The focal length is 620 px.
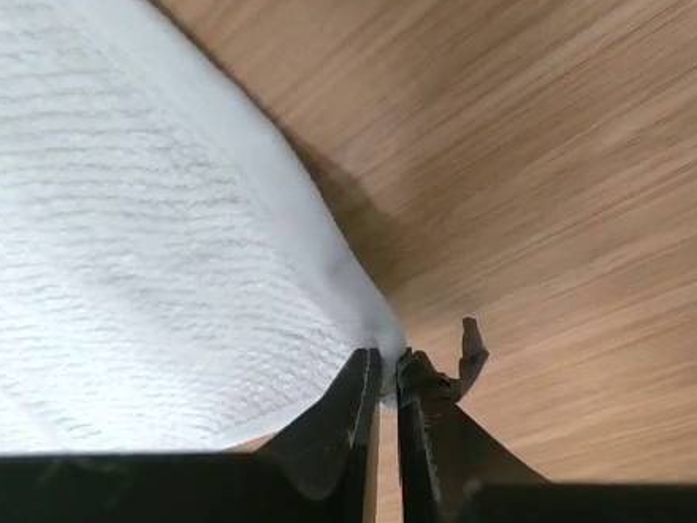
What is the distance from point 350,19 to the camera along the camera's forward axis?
111 mm

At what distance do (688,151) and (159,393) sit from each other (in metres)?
0.16

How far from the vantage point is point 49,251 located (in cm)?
16.3

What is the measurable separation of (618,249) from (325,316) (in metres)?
0.07

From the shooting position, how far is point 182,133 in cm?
13.2

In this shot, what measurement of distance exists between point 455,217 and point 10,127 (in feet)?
0.32

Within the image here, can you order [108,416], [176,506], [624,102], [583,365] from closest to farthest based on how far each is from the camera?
[176,506], [624,102], [583,365], [108,416]

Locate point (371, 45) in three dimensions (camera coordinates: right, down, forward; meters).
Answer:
(0.004, -0.039, 0.114)

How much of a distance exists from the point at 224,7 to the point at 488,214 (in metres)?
0.07

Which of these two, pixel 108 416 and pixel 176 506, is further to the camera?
pixel 108 416

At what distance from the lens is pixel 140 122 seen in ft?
0.44

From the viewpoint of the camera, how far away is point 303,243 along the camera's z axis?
0.466ft

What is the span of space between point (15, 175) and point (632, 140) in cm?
13.5

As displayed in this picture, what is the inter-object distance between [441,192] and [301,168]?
3.0 cm

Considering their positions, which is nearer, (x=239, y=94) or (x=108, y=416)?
(x=239, y=94)

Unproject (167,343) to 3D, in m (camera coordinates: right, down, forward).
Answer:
(-0.051, 0.023, 0.178)

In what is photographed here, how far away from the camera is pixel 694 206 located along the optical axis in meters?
0.12

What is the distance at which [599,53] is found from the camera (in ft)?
0.34

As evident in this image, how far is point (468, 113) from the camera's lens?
117mm

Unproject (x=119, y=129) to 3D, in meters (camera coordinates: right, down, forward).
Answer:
(-0.048, -0.028, 0.135)

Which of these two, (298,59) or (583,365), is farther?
(583,365)

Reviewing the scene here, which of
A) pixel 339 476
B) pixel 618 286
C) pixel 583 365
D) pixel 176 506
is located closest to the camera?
pixel 176 506

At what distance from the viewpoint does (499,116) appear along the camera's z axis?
0.12 metres
